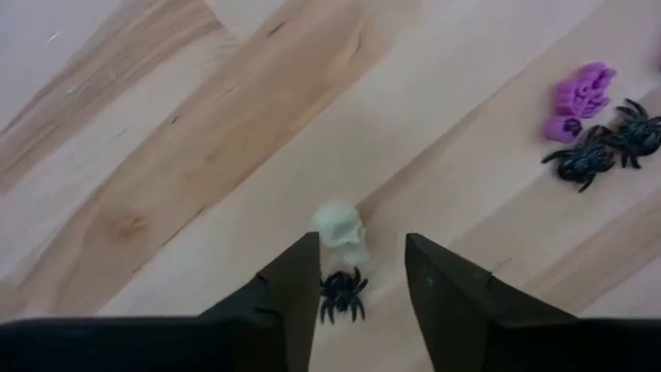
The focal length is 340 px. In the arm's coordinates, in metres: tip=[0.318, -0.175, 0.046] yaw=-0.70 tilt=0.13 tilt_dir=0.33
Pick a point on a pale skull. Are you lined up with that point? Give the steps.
Pale skull: at (341, 224)
Spot straight below the gripper: (348, 204)
Offset right in the image ≈ -0.004 m
Offset up in the image ≈ -0.007 m
Image right, in the arm's axes = (cos(yaw), sin(yaw)) = (cos(-0.70), sin(-0.70)) = (0.765, -0.644)
Image up, in the arm's axes = (-sin(yaw), cos(yaw)) = (0.644, 0.765)
Move = offset right × image right + offset up × image up = -0.004 × (0.765, -0.644) + (-0.007) × (0.644, 0.765) = (-0.008, -0.003) m
New position = tip + move = (0.318, -0.175) + (-0.008, -0.003) = (0.310, -0.178) m
Length of the move = √((-0.008)² + (-0.003)²) = 0.009 m
Lined up (within 0.02 m)? 0.009 < 0.02, so yes
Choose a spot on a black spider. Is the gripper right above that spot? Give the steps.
Black spider: at (341, 295)
Spot straight below the gripper: (348, 204)
Offset right in the image ≈ -0.003 m
Offset up in the image ≈ -0.048 m
Image right, in the arm's axes = (cos(yaw), sin(yaw)) = (cos(-0.70), sin(-0.70)) = (0.765, -0.644)
Image up, in the arm's axes = (-sin(yaw), cos(yaw)) = (0.644, 0.765)
Move = offset right × image right + offset up × image up = -0.003 × (0.765, -0.644) + (-0.048) × (0.644, 0.765) = (-0.033, -0.035) m
New position = tip + move = (0.318, -0.175) + (-0.033, -0.035) = (0.285, -0.210) m
Length of the move = √((-0.033)² + (-0.035)²) = 0.048 m
Lined up (within 0.02 m)? 0.048 ≥ 0.02, so no
